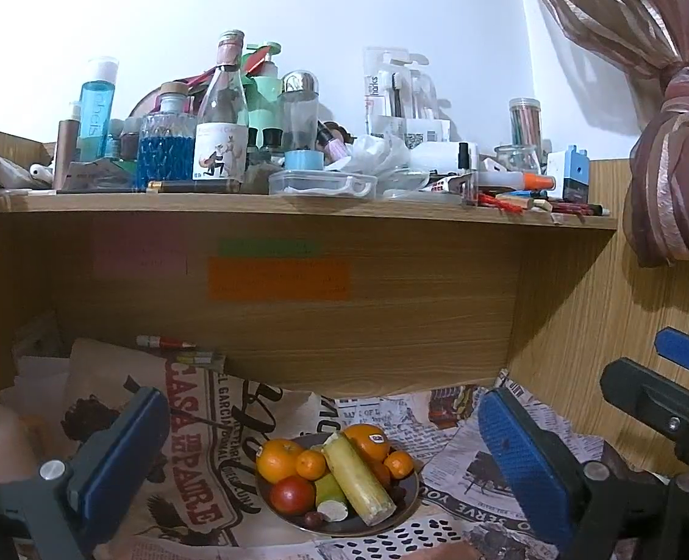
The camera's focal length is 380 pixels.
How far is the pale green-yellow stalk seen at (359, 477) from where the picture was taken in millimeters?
354 mm
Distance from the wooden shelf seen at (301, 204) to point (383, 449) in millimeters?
310 mm
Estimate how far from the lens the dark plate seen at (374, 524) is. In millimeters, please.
333 mm
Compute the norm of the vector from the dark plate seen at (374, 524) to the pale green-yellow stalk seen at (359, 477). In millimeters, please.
58 mm
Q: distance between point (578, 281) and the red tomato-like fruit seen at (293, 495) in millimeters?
478 mm
